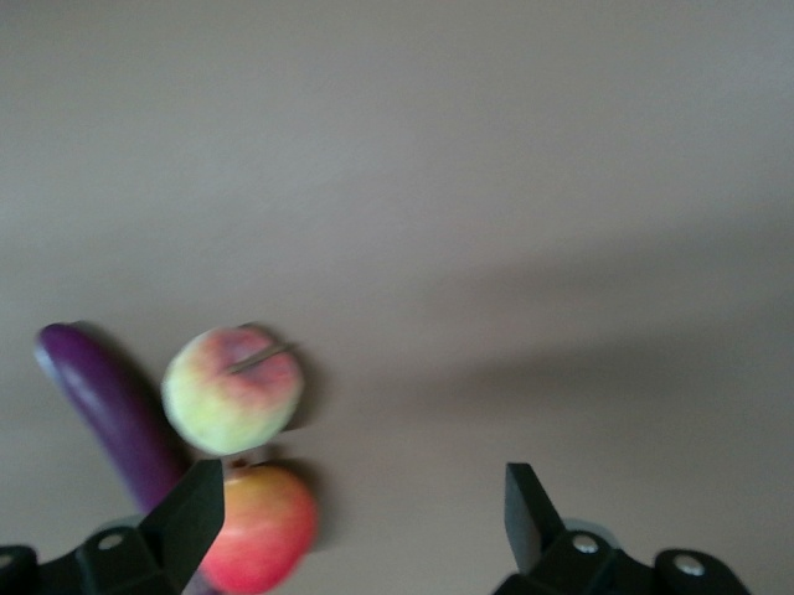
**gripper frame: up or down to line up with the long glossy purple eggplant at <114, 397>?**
Down.

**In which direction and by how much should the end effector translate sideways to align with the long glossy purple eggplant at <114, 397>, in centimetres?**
19 cm left.

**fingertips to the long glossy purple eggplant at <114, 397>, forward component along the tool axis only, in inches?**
7 in.

